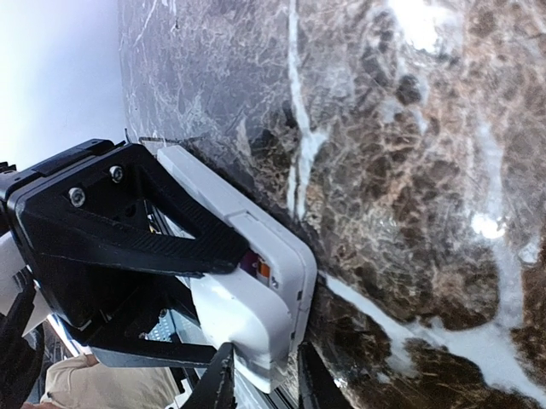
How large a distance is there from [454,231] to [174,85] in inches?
7.19

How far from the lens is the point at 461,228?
0.044 m

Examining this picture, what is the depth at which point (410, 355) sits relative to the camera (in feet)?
0.197

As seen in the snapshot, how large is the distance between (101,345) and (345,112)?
142mm

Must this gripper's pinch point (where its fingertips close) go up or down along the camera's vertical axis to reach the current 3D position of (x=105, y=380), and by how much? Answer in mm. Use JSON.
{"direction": "down", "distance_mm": 647}

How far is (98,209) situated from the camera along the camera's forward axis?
0.102 m

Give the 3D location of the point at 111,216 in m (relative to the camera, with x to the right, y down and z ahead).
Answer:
(-0.063, 0.004, 0.109)

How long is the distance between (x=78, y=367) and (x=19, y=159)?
2.948ft

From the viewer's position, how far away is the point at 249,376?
0.097 metres

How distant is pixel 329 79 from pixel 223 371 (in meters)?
0.082

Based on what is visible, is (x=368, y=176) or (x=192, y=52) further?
(x=192, y=52)

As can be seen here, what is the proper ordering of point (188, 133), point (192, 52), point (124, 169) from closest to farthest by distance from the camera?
point (124, 169) < point (192, 52) < point (188, 133)

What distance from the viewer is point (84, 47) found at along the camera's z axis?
19.44 inches

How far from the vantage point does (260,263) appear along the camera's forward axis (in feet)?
0.290

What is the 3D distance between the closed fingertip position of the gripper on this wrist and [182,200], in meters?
0.063

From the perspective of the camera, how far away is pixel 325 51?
62 mm

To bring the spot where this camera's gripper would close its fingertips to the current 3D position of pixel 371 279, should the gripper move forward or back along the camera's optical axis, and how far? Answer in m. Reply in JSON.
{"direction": "back", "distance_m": 0.025}

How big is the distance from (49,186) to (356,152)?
100 mm

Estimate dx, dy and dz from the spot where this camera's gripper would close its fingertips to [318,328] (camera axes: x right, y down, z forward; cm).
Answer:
(1.9, -0.8, 0.2)

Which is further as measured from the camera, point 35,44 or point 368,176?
point 35,44

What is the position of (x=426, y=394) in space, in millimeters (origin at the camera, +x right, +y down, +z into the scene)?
(42, 49, 56)

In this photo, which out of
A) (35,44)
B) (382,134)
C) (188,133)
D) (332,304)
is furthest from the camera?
(35,44)

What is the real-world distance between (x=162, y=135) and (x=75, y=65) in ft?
1.599

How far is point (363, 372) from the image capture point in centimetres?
7.9

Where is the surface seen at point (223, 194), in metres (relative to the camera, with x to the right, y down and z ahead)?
(-0.017, -0.004, 0.118)

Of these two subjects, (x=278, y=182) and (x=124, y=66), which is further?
(x=124, y=66)

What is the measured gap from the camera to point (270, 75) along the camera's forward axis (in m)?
0.084
